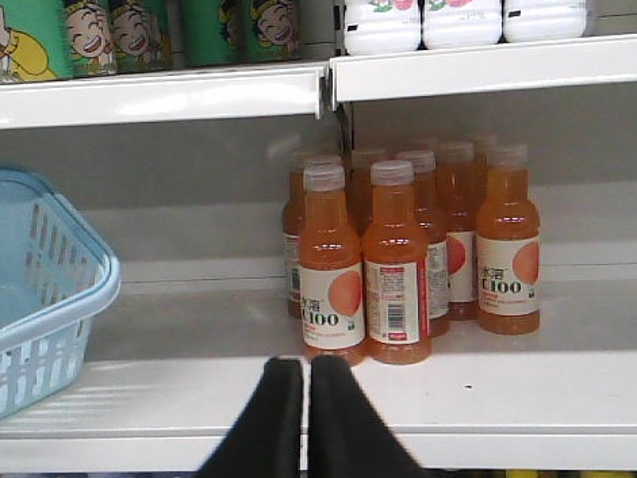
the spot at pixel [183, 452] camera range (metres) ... 0.565
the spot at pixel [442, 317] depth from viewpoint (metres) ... 0.707
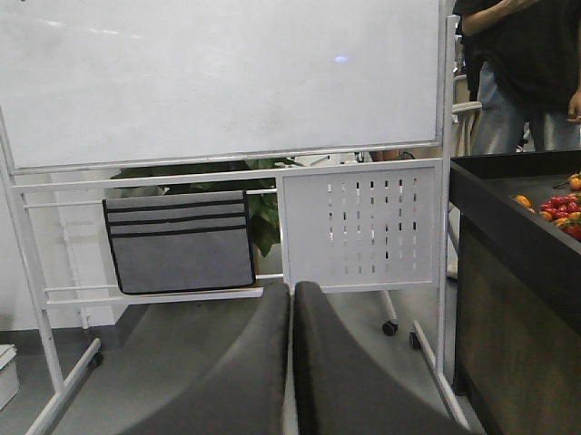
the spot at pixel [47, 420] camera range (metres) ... 1.350
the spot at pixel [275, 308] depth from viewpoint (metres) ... 0.100
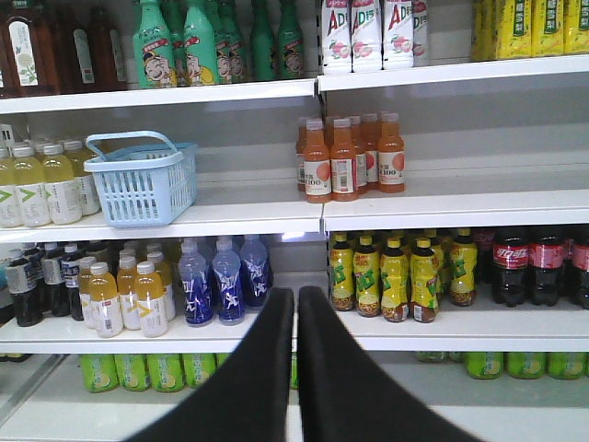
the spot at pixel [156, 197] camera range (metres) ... 0.980
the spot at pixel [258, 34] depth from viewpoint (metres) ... 1.166
